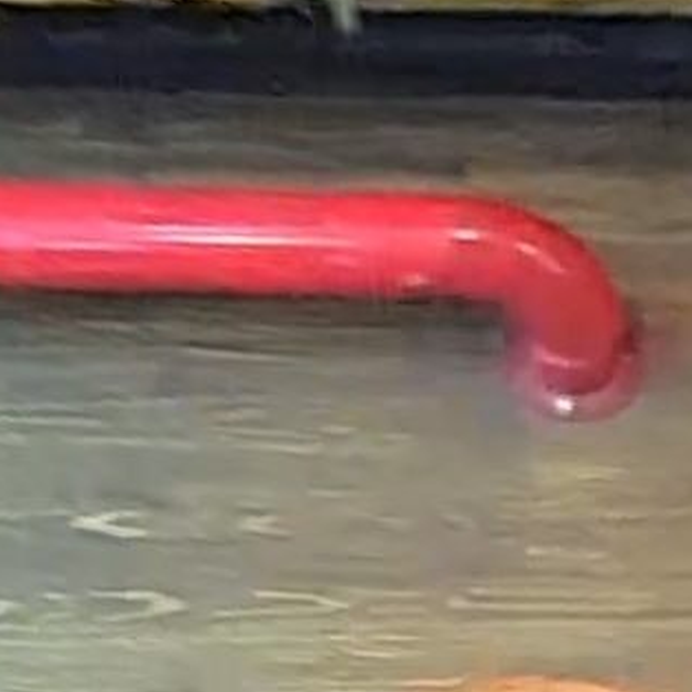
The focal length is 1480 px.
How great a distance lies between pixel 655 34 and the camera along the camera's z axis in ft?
4.715

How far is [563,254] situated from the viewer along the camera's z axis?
1275mm

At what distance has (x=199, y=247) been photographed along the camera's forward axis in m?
1.271

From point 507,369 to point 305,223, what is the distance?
8.77 inches

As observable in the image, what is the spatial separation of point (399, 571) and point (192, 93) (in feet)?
1.855

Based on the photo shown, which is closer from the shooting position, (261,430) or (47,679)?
(47,679)

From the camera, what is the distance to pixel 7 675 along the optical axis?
1.213 m

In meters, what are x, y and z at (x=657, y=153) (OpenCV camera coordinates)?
(0.331, -0.204, 1.576)

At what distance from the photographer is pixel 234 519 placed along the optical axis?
50.91 inches

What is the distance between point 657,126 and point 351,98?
0.316m

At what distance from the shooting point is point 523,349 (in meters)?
1.299

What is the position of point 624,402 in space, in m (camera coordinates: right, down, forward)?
(0.251, 0.050, 1.322)

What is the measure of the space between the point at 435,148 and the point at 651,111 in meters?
0.229

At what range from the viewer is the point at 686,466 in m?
1.276

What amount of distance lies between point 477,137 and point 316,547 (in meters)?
0.538

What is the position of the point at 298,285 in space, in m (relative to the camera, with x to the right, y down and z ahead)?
(-0.041, -0.052, 1.326)

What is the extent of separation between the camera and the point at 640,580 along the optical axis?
120.9cm

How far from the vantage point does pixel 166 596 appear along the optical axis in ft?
4.110

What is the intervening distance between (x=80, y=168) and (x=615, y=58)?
0.599 metres
